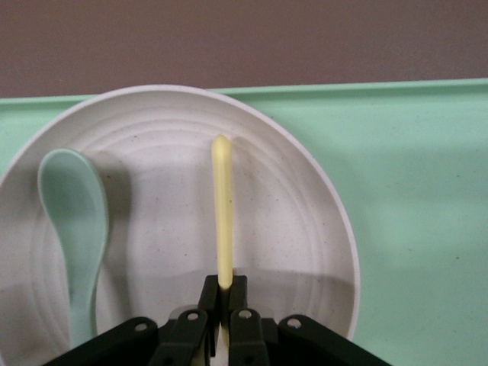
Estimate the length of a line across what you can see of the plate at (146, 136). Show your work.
True span ≈ 12.5 cm
Opposite edges: (160, 86), (179, 306)
Span in the image = √((179 - 160)² + (306 - 86)²) = 221 px
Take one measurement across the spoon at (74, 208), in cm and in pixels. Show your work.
True span ≈ 8.8 cm
Opposite edges: (62, 149), (95, 305)
Span in the image = √((95 - 62)² + (305 - 149)²) = 159 px
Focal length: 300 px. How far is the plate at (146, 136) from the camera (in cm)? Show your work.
Depth = focal length · true span / span in the image = 300 · 12.5 / 221 = 17.0 cm
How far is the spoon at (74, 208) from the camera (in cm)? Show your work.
Depth = focal length · true span / span in the image = 300 · 8.8 / 159 = 16.6 cm
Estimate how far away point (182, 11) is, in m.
0.171
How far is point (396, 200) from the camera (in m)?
0.164
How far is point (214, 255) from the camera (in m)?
0.172
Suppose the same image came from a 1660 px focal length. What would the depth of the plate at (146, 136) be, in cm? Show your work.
Depth = focal length · true span / span in the image = 1660 · 12.5 / 221 = 93.9 cm
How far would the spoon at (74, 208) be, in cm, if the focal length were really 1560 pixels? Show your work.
Depth = focal length · true span / span in the image = 1560 · 8.8 / 159 = 86.3 cm
